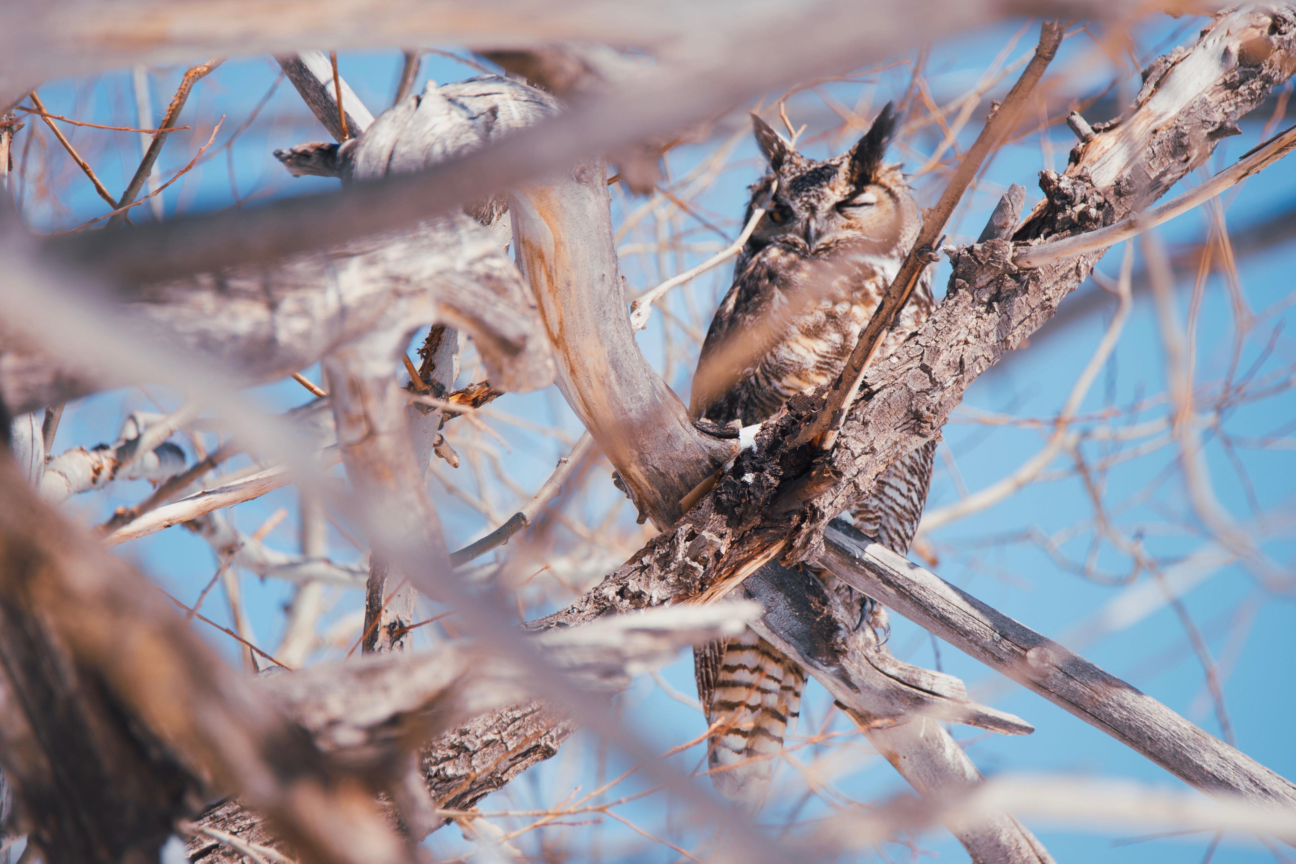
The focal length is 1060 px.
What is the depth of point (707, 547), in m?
0.665
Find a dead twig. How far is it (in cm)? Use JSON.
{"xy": [162, 138], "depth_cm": 72.9}
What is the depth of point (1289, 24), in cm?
73.0
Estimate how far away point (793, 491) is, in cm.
67.1
